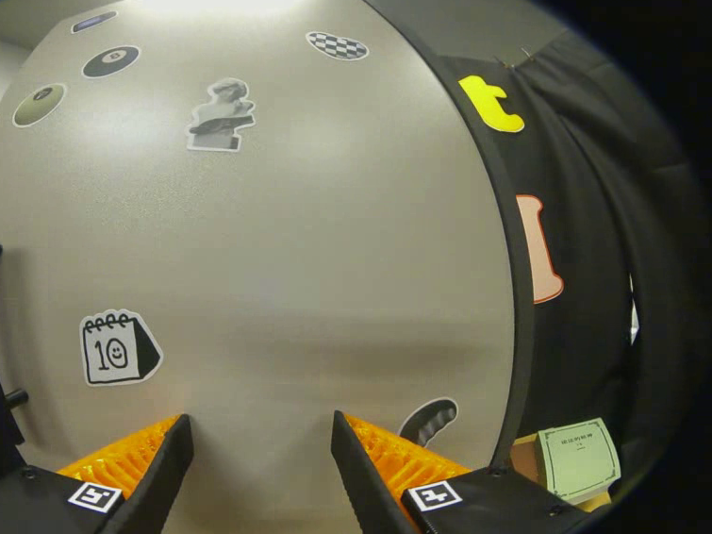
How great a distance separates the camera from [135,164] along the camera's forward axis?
12.3 cm

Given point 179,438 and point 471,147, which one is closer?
point 179,438

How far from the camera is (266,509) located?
0.11 meters

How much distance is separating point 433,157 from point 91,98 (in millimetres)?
241

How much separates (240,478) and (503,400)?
175mm

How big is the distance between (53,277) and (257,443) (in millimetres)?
150

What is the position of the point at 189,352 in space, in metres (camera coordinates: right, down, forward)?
(-0.075, 0.045, 0.118)

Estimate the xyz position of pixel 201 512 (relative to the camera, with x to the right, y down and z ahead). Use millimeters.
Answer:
(-72, 159, 99)

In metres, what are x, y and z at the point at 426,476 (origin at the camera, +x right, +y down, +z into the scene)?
(0.033, 0.080, 0.081)

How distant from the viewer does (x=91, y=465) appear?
0.05 m

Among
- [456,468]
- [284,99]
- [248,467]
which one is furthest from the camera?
[284,99]

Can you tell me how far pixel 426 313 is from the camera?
0.16 m

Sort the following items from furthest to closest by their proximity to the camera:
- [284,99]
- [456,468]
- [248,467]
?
[284,99]
[248,467]
[456,468]

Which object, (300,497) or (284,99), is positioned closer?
(300,497)

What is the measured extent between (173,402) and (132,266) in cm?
8.0

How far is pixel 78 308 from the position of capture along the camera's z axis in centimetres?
10.1

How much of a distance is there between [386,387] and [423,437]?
0.162ft

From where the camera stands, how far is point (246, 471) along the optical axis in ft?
0.38

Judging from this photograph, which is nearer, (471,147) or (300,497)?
(300,497)

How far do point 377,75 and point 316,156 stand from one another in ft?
0.37

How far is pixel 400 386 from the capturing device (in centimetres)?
14.9

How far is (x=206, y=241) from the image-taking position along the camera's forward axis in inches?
5.11

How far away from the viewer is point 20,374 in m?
0.08
